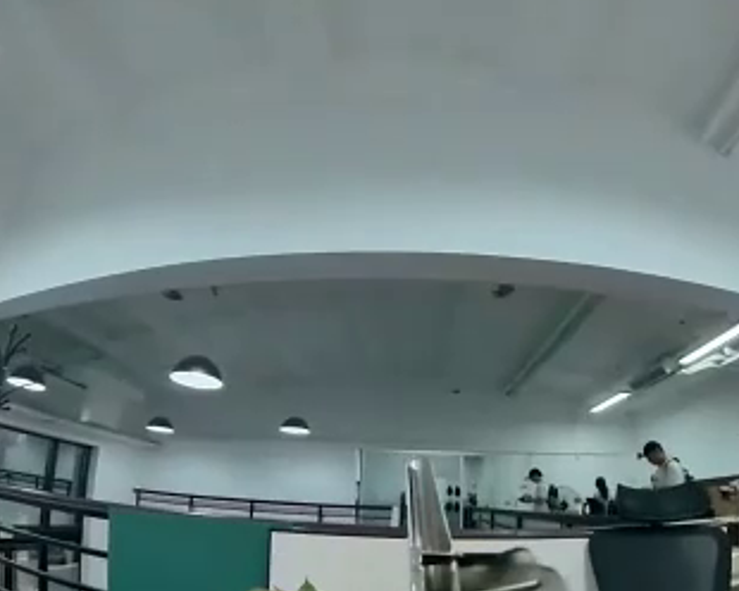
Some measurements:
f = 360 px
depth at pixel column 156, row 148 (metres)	2.33
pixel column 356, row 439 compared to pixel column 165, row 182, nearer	pixel column 165, row 182
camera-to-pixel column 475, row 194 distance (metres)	1.76
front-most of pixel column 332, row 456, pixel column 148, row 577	pixel column 148, row 577
